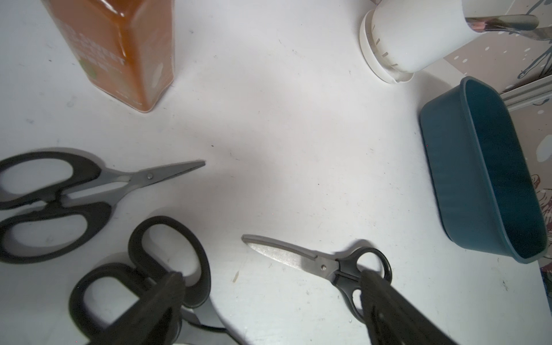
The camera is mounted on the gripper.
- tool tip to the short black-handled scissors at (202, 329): 81 millimeters
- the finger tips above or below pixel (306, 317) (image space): above
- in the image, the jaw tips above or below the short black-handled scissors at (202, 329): above
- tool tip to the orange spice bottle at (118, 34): 128 millimeters
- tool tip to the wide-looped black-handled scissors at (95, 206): 120 millimeters
